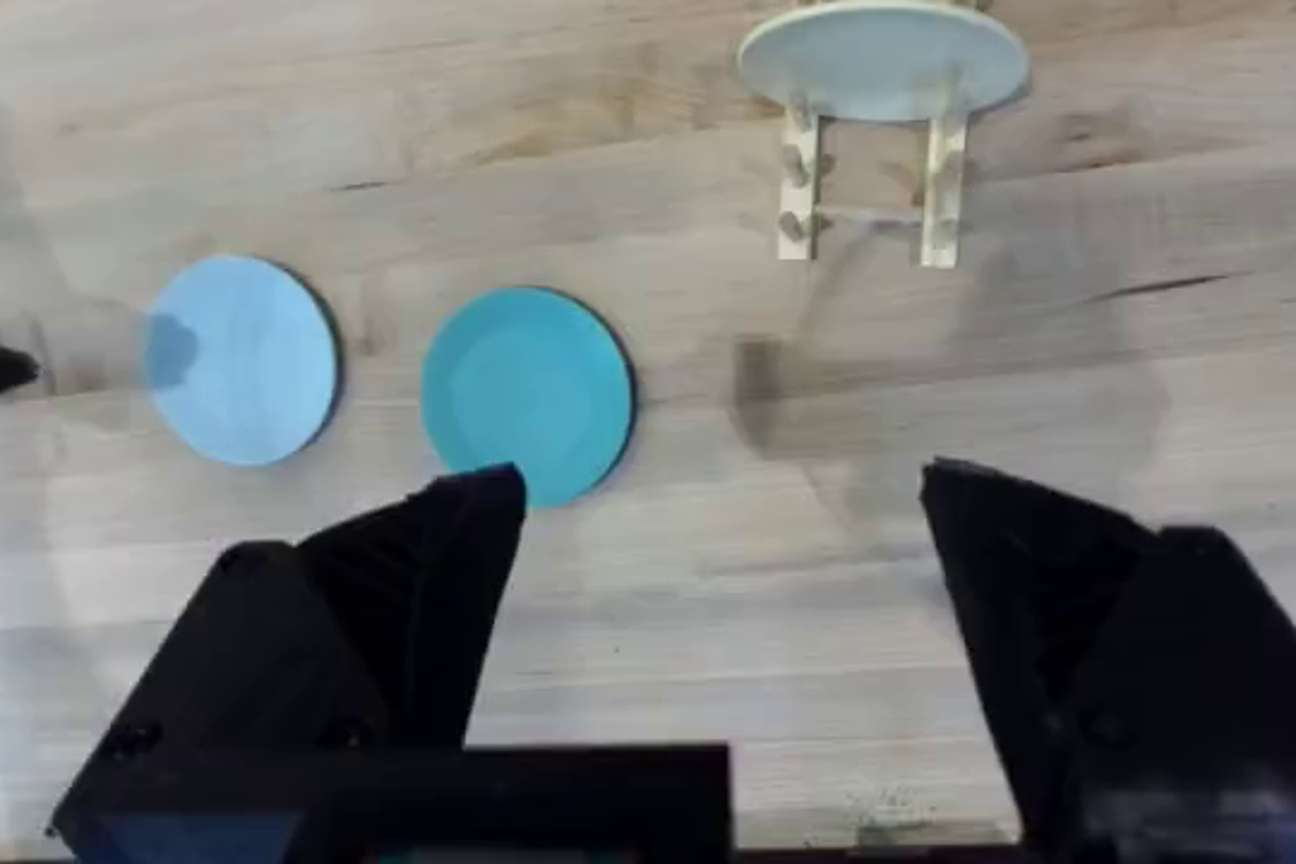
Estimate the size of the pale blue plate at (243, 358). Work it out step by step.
Real size ≈ 11.5 cm
Edges: (242, 258), (242, 464)
Apparent size = 464 - 258 = 206 px
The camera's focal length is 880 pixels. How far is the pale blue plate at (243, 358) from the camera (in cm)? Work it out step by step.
Depth = focal length · real size / apparent size = 880 · 11.5 / 206 = 49.1 cm
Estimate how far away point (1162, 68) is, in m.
0.395
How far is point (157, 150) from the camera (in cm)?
48.4
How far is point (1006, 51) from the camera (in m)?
0.325
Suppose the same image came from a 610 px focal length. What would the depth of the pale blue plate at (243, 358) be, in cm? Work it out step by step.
Depth = focal length · real size / apparent size = 610 · 11.5 / 206 = 34.1 cm
